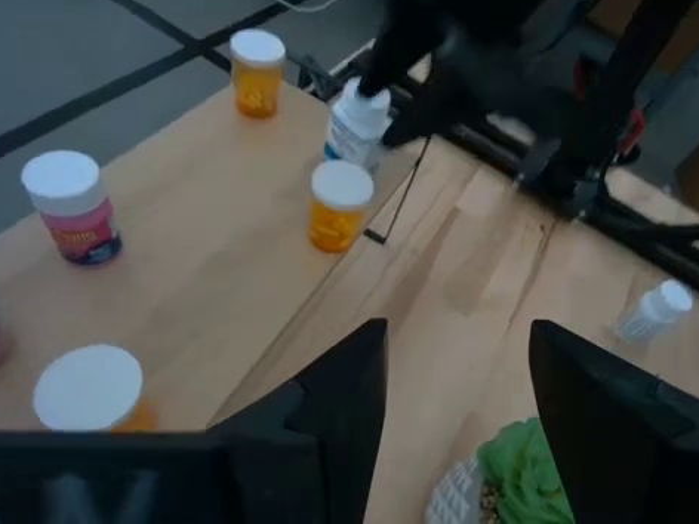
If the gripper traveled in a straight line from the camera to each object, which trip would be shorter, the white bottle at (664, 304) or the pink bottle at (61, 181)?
The pink bottle
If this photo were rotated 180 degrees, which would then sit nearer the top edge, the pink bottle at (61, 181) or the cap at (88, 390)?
The cap
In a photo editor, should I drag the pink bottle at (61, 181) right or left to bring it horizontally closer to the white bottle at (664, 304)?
Right
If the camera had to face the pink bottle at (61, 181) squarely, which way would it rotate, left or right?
Left
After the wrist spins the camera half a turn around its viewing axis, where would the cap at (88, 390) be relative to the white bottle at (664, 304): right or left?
Right
